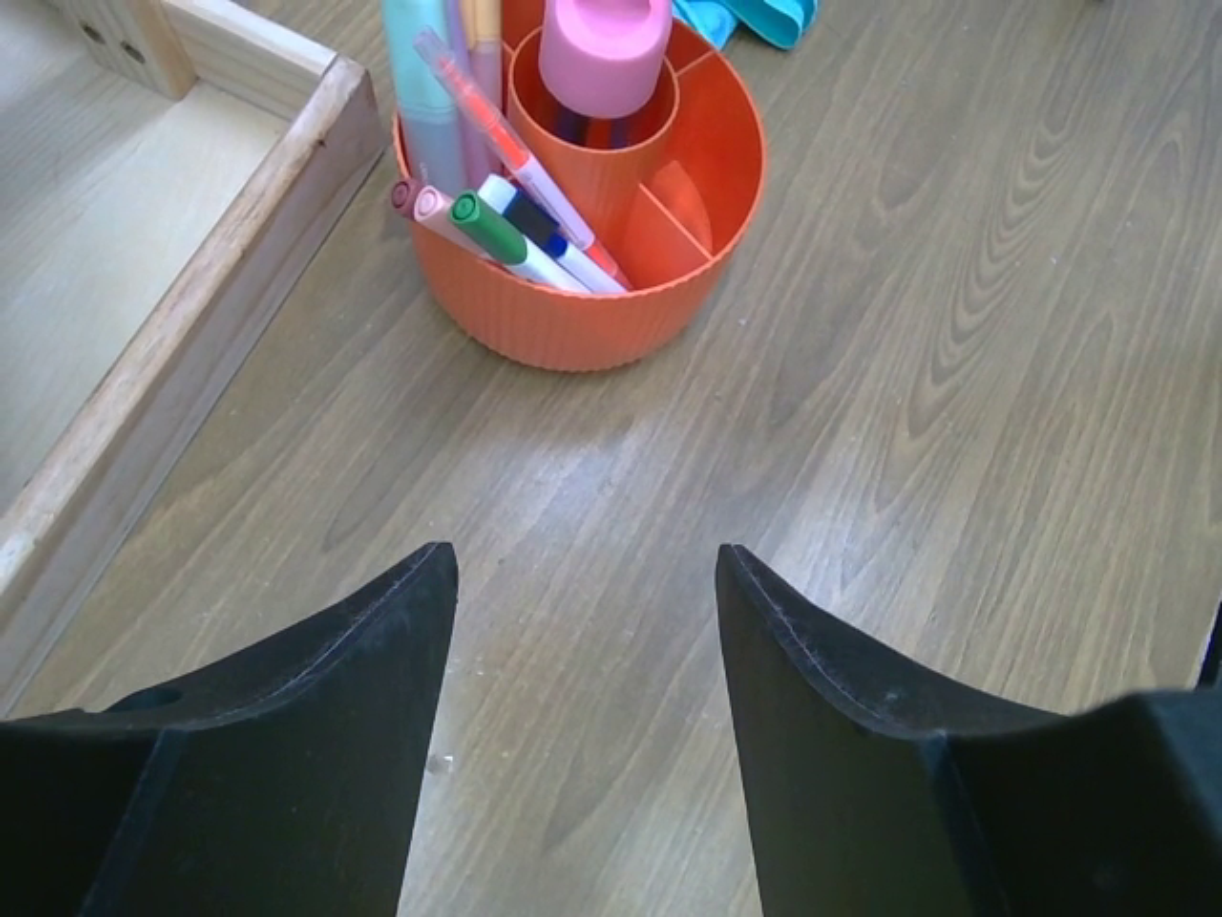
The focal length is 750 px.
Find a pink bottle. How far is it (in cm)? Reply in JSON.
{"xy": [604, 46], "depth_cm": 23.8}
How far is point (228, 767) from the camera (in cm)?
6.3
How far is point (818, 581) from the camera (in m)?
0.358
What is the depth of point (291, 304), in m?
0.355
